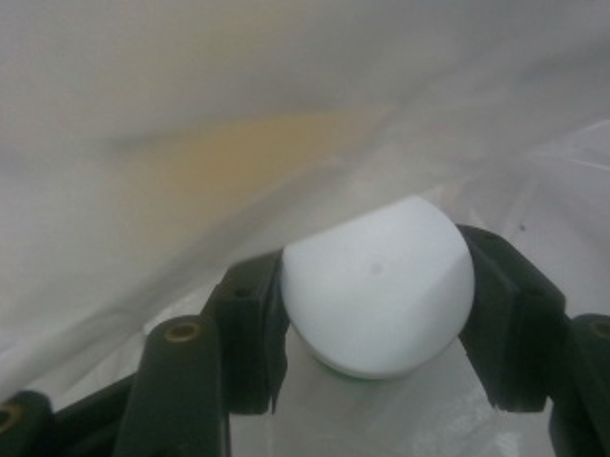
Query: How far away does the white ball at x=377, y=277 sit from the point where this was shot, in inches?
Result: 3.2 inches.
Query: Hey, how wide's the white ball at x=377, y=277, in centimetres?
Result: 3.6 centimetres.
